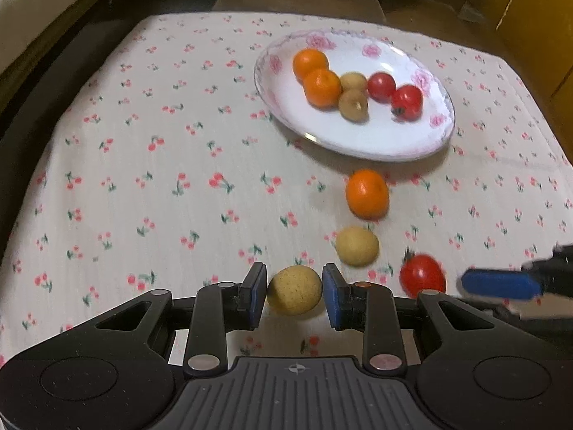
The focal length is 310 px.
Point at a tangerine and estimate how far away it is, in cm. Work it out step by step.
Position in the image: (367, 192)
Opposite edges: (367, 169), (367, 219)
Size in the image = 219 − 169 = 50 px
Physical size ≈ 3.5 cm
Depth = focal length × physical size ÷ size in the image = 310 × 3.5 ÷ 50 = 21.7 cm
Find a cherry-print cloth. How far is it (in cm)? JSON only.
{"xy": [168, 179], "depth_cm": 21.7}
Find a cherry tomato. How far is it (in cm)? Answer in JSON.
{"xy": [380, 86], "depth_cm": 26.8}
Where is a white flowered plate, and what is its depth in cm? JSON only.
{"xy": [385, 140], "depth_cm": 25.8}
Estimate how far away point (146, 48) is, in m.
0.305
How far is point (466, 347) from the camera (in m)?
0.060
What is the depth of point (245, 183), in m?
0.225
